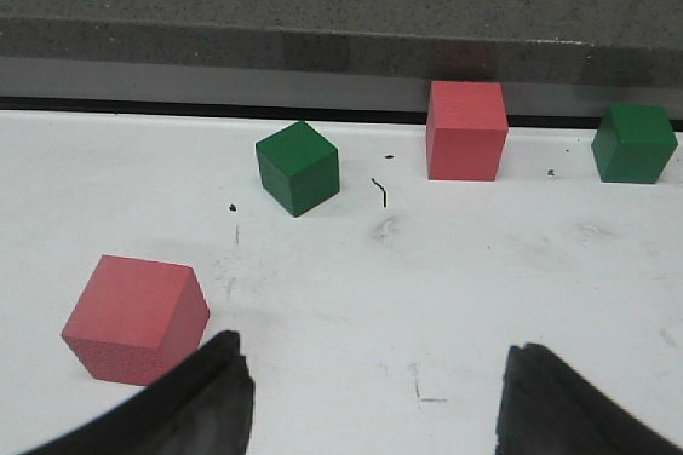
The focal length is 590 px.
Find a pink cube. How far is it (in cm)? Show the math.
Pixel: (132, 317)
Edge pixels: (72, 312), (202, 331)
Span in pixels = sqrt((202 - 72)^2 + (331 - 312)^2) = 131 px
Actual span: about 8.0 cm
Distance = focal length * actual span / span in pixels = 590 * 8.0 / 131 = 36.0 cm
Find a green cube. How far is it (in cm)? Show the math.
Pixel: (297, 166)
Edge pixels: (281, 131), (319, 204)
Span in pixels = sqrt((319 - 281)^2 + (204 - 131)^2) = 82 px
Actual span: about 6.5 cm
Distance = focal length * actual span / span in pixels = 590 * 6.5 / 82 = 46.8 cm
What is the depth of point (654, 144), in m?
0.487
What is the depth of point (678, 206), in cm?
51.1
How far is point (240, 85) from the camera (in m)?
0.536
